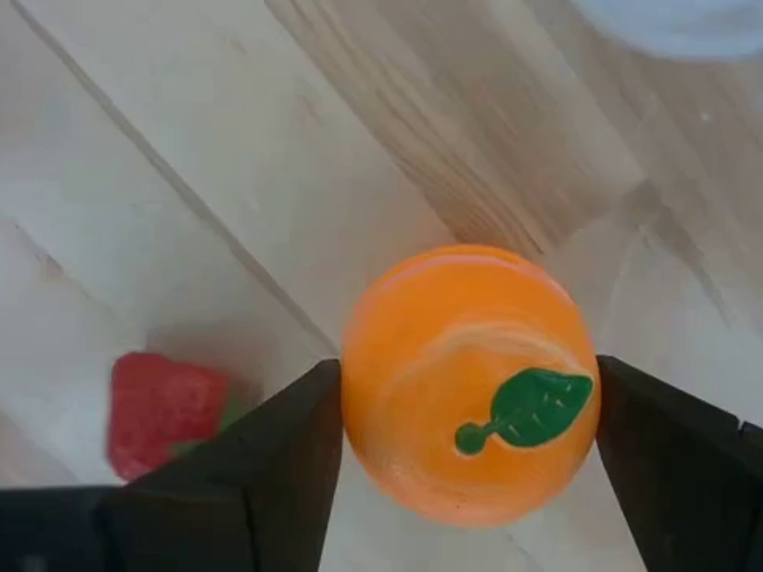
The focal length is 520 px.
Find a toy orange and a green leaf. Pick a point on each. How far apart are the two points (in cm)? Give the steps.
Toy orange: pixel (471, 382), depth ≈ 8.6 cm
Green leaf: pixel (541, 398), depth ≈ 8.6 cm
Gap in the image plane ≈ 1.2 cm
Depth gap = 8.6 − 8.6 = 0.0 cm
Total distance = √(gap in the image plane² + depth gap²) = √(1.2² + 0.0²) = 1.2 cm
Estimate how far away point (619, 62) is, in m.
0.11
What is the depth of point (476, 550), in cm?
15.6
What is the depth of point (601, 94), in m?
0.12
